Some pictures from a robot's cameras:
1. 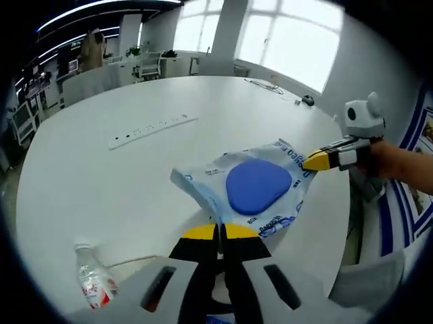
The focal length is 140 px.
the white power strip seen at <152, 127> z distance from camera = 37 centimeters
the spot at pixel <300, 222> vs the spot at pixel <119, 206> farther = the spot at pixel <300, 222>
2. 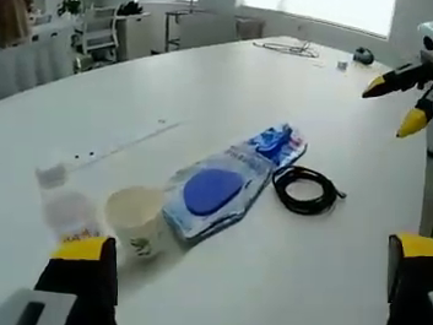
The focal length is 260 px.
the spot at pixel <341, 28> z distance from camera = 193 centimeters
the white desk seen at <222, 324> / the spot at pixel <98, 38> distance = 337 centimeters
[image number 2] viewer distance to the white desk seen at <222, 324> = 26 centimeters
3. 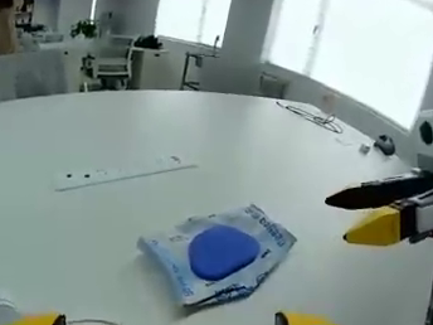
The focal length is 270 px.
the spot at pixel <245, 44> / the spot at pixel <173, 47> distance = 140 centimeters
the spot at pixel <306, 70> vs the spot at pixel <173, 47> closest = the spot at pixel <306, 70>
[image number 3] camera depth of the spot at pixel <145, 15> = 436 centimeters
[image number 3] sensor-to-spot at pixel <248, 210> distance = 43 centimeters
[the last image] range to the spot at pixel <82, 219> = 34 centimeters
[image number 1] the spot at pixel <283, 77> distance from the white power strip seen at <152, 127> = 229 centimeters
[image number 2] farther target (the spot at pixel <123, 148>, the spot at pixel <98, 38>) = the spot at pixel <98, 38>
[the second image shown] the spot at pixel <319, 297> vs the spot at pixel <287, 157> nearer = the spot at pixel <319, 297>
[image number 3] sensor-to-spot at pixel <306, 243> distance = 43 centimeters
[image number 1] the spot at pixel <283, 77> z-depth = 185 centimeters
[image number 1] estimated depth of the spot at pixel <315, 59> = 136 centimeters
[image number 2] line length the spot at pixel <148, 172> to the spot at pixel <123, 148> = 10 centimeters
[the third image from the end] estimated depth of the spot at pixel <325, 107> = 159 centimeters
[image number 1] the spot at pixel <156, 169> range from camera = 27 centimeters
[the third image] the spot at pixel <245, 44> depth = 293 centimeters
